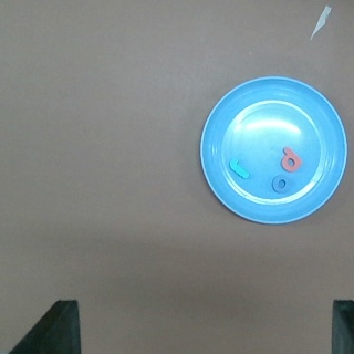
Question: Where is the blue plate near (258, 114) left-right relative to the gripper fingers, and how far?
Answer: To line the gripper up with the blue plate near (258, 114), it needs to move 4.2 centimeters to the right.

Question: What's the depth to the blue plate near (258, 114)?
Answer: From the viewpoint of this photo, the blue plate near (258, 114) is 59.3 centimeters away.

